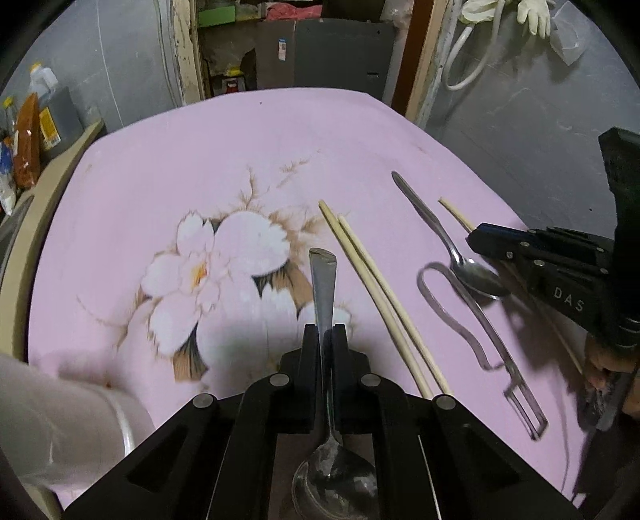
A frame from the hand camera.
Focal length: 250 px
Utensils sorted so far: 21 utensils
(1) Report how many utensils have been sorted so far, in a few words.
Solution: 21 utensils
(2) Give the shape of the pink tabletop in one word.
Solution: Round
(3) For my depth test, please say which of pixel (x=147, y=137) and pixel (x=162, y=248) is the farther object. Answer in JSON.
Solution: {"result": "pixel (x=147, y=137)"}
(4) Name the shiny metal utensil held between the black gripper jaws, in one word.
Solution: Spoon
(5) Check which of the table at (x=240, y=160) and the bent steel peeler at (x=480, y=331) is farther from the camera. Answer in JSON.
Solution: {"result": "table"}
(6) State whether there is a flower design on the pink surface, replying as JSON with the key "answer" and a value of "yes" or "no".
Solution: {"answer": "yes"}
